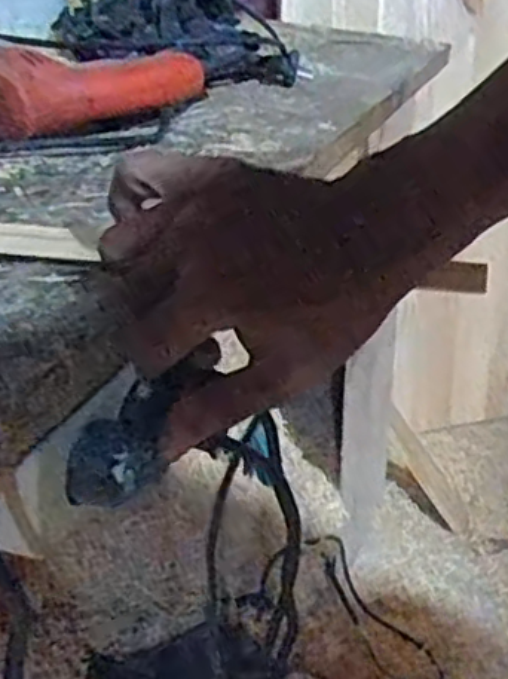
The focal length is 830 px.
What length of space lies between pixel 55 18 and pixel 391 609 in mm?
958

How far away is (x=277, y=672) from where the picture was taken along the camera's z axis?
34.82 inches

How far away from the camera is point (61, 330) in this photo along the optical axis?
1.180 ft

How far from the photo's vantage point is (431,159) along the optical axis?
1.195 ft

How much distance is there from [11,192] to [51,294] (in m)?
0.150

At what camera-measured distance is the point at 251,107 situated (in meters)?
0.737

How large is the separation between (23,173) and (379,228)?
11.04 inches

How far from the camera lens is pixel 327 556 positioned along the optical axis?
3.582 ft

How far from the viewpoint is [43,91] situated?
57.3 cm

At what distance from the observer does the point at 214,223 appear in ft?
1.097

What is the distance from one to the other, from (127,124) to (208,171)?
30.2cm

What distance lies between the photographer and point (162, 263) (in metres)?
0.339

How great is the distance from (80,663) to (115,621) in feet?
0.253

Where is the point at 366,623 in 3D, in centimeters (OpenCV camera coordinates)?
(16.8, 42.1, 121.3)

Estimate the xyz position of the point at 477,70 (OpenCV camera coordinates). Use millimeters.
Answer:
(446, -534, 1623)

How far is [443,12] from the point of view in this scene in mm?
1566

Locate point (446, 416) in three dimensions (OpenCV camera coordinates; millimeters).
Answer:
(418, 168, 1760)
